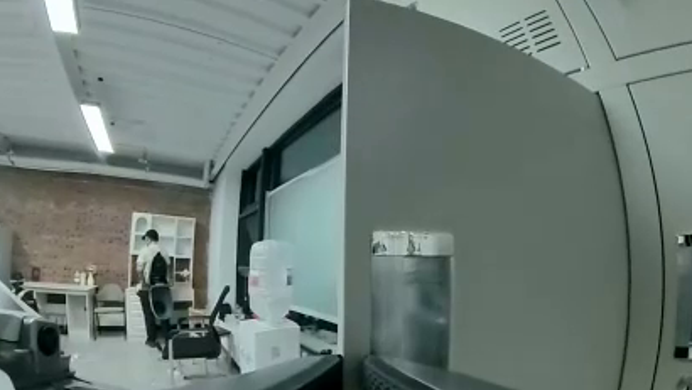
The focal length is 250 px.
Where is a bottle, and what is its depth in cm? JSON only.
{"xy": [269, 257], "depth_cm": 142.1}
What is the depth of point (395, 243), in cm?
11.8
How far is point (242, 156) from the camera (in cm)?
331.0
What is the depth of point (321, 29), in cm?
148.3
